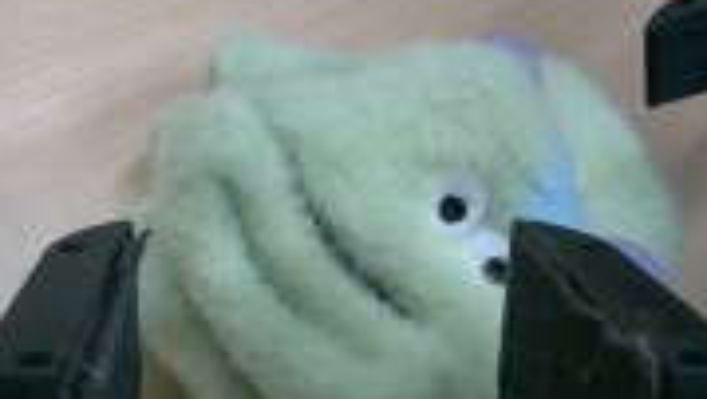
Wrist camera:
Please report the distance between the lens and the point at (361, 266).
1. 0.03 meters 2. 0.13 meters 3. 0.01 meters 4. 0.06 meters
2

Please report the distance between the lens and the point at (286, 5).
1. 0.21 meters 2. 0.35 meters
1

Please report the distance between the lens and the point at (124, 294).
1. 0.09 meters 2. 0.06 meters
1

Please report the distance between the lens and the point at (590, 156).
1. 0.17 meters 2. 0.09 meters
1

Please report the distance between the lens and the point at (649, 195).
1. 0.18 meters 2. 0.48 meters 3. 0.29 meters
1

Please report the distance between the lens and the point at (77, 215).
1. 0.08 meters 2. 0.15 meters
2

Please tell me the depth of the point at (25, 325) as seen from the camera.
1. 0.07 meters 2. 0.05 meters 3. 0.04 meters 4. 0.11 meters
1

